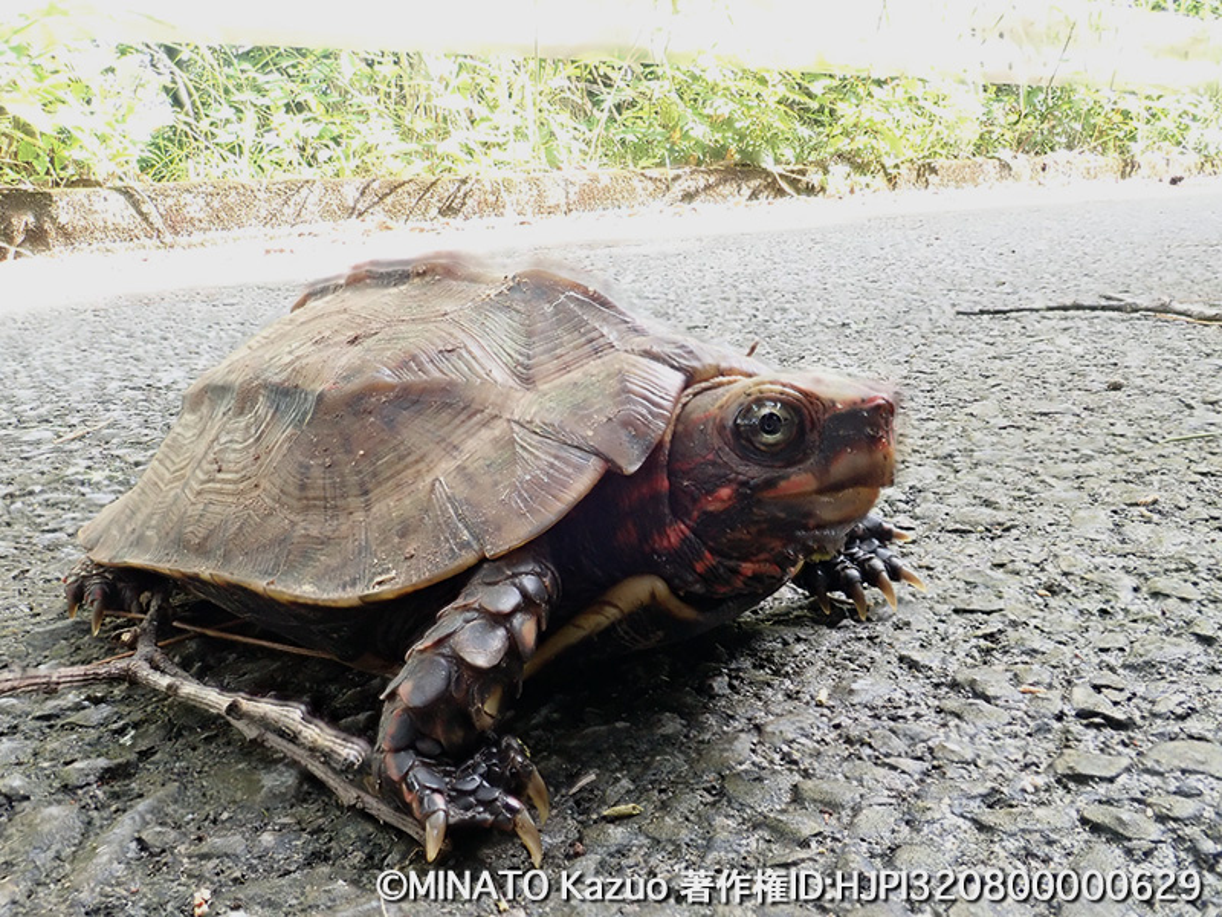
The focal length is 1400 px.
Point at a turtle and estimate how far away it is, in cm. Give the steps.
Pixel: (492, 503)
Edges: (83, 528), (889, 473)
Size in pixels = √((889 - 83)² + (528 - 473)²) = 808 px
Actual size ≈ 13.8 cm
Depth = focal length · actual size / size in pixels = 1400 · 13.8 / 808 = 23.9 cm
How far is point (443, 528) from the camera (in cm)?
22.8
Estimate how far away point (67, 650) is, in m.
0.27
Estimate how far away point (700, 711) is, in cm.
23.6
